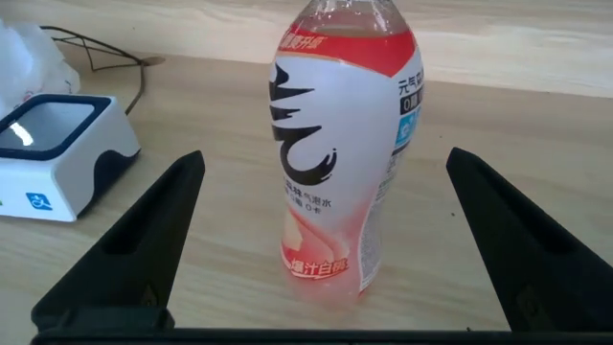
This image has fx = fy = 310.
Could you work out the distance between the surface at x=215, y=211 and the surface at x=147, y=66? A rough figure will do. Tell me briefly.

Estimated: 40 centimetres.

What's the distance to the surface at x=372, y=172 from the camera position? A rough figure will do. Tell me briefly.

Roughly 12 centimetres from the viewpoint.

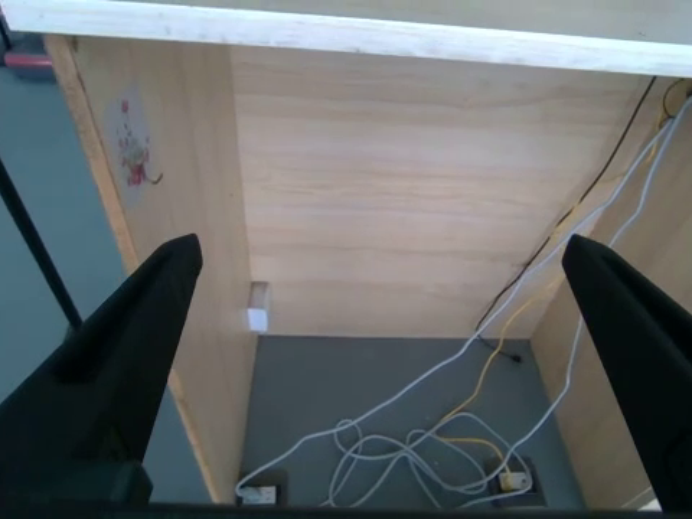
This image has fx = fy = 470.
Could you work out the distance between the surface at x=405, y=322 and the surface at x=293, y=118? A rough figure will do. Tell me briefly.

Estimated: 60 centimetres.

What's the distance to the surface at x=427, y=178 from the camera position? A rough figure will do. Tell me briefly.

Roughly 88 centimetres from the viewpoint.

